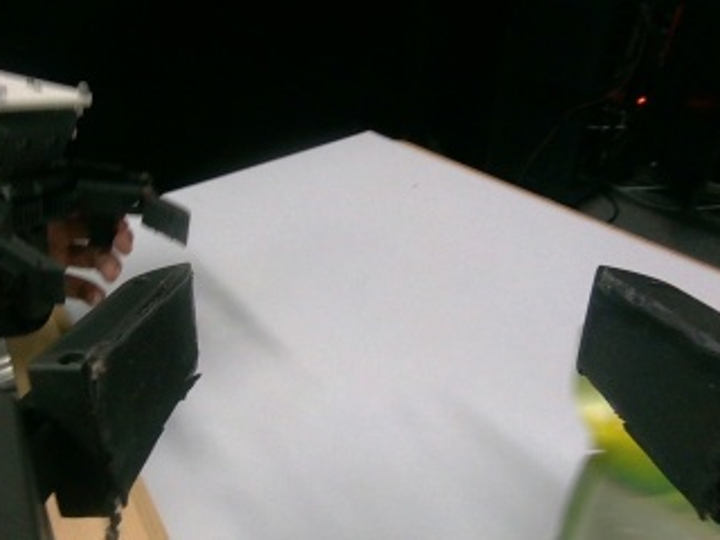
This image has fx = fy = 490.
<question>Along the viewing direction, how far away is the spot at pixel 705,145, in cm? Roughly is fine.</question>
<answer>193 centimetres</answer>
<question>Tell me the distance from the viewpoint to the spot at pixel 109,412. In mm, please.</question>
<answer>63 millimetres</answer>
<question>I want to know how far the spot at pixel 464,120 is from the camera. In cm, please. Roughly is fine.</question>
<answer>169 centimetres</answer>
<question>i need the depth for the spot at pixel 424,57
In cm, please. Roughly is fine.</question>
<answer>141 centimetres</answer>
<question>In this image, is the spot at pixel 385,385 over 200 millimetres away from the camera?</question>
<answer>Yes</answer>
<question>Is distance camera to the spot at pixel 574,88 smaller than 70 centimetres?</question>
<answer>No</answer>
